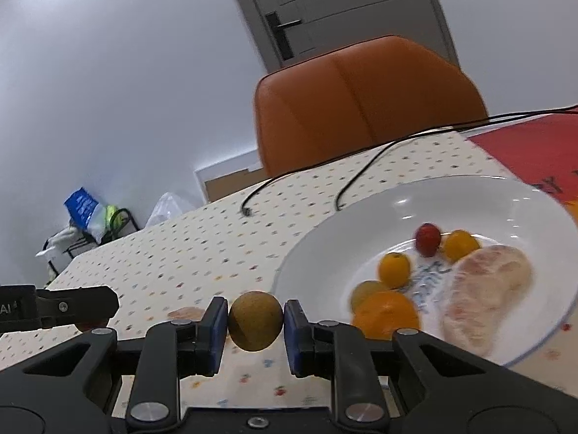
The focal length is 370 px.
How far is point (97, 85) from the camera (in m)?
1.656
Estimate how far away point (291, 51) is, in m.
1.483
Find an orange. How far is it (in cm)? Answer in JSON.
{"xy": [396, 265], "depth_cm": 22.3}
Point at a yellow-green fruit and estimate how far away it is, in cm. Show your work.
Pixel: (254, 314)
Opposite edges: (255, 291), (255, 350)
Size in pixels = 350 − 291 = 59 px
Real size ≈ 2.1 cm
Depth = focal length × real size ÷ size in pixels = 370 × 2.1 ÷ 59 = 13.2 cm
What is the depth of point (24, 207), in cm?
204.5
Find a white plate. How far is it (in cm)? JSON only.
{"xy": [341, 252], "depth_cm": 27.1}
